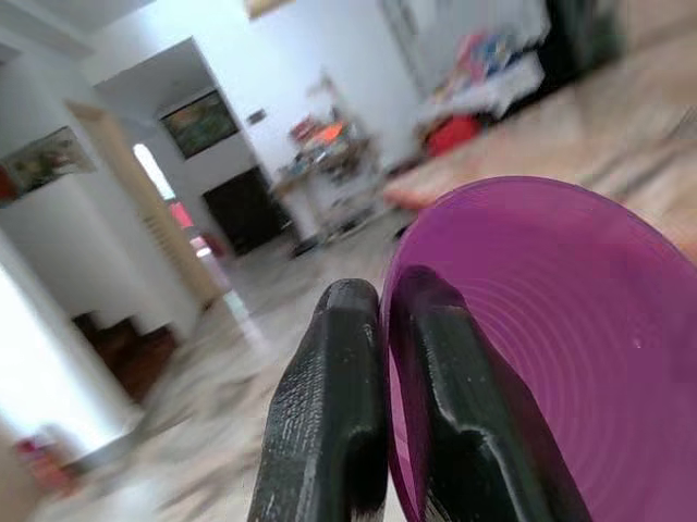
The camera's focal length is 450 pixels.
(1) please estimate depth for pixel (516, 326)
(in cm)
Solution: 13.3 cm
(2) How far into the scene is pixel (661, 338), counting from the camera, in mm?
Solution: 120 mm
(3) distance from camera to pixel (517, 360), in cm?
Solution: 13.2 cm
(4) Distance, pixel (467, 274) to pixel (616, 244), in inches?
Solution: 1.6 in
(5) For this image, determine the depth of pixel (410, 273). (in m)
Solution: 0.090 m
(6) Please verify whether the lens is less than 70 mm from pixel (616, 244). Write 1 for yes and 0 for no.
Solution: 0
